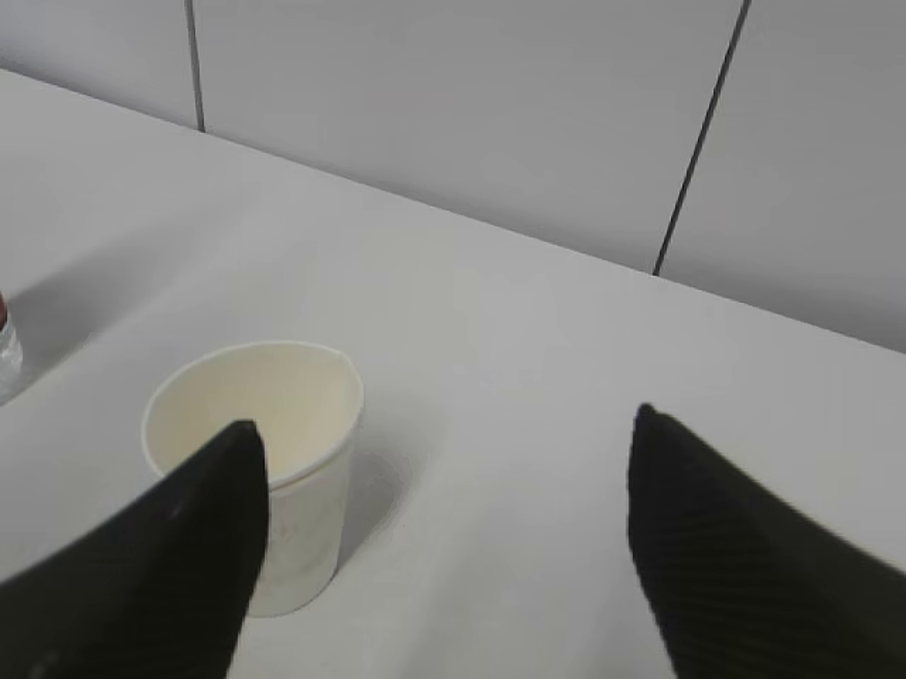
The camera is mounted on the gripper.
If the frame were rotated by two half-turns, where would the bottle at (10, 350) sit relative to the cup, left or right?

Left.

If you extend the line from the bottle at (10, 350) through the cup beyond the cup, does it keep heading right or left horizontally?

Right.

